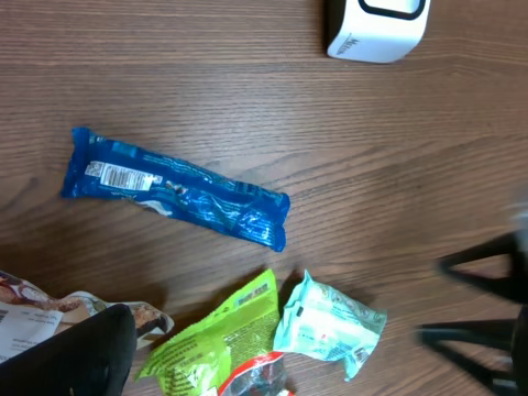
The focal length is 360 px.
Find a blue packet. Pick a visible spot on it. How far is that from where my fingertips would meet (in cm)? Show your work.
Where the fingertips would meet: at (314, 325), depth ≈ 9.5 cm
Blue packet: at (117, 171), depth ≈ 28.5 cm
Forward = object depth − fingertip depth = 28.5 − 9.5 = 19.0 cm
Right of the fingertips ≈ -16.1 cm
Down from the fingertips ≈ -5.6 cm
Total distance = √(forward² + right² + down²) = √(19.0² + (-16.1)² + (-5.6)²) = 25.5 cm
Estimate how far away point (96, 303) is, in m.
0.28
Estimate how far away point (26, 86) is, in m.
0.29
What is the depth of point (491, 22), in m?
0.46
